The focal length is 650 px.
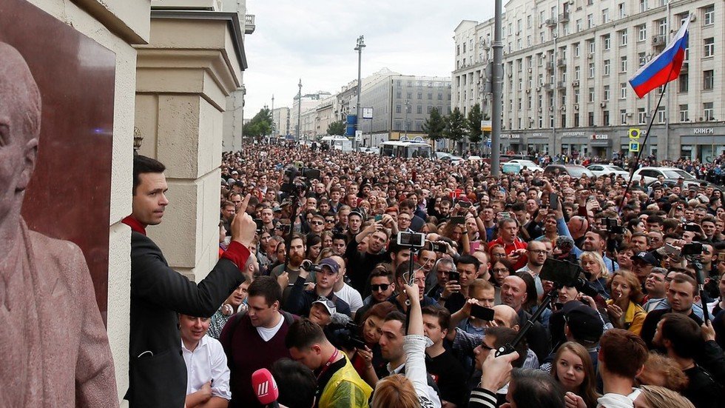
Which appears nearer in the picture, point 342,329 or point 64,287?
point 64,287

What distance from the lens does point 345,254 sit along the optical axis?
828 centimetres

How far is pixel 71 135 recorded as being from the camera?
5.62 ft

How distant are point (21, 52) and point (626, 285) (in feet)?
18.1

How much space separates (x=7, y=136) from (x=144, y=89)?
2944 mm

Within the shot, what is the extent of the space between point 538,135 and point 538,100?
13.7ft

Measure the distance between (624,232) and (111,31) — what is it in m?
8.82

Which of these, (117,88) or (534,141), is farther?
(534,141)

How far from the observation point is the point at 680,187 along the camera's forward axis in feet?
66.1

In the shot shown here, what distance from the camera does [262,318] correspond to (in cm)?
445

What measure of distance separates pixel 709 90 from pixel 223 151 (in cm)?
3518

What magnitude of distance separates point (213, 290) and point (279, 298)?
201 centimetres

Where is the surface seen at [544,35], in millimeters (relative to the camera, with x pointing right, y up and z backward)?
(19669, 18187, -70812)

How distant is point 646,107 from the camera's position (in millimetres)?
54125

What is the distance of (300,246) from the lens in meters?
7.08

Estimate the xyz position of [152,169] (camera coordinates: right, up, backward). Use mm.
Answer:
(-885, 143, -2750)

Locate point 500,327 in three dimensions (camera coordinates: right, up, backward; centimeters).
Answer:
(89, -80, -423)

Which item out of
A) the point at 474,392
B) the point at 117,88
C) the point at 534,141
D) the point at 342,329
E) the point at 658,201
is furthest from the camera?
the point at 534,141

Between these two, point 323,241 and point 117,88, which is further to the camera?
point 323,241

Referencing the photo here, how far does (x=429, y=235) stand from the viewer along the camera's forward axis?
25.9 feet

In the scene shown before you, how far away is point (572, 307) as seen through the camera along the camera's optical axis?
489 cm

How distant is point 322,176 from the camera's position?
19812 millimetres

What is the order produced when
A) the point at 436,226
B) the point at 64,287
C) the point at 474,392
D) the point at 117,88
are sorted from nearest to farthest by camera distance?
the point at 64,287 → the point at 117,88 → the point at 474,392 → the point at 436,226
